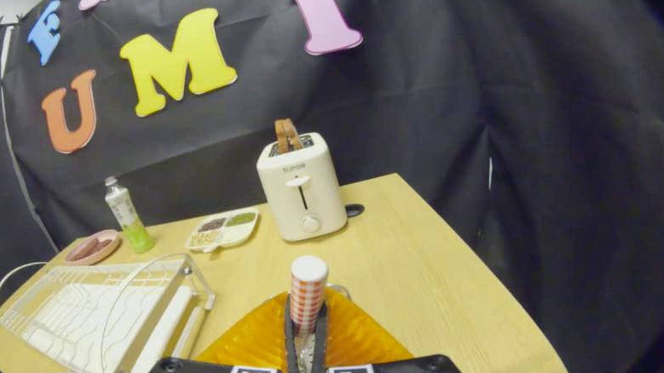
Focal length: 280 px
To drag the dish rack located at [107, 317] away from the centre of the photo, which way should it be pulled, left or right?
Left
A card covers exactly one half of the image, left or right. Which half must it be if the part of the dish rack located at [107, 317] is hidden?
Left
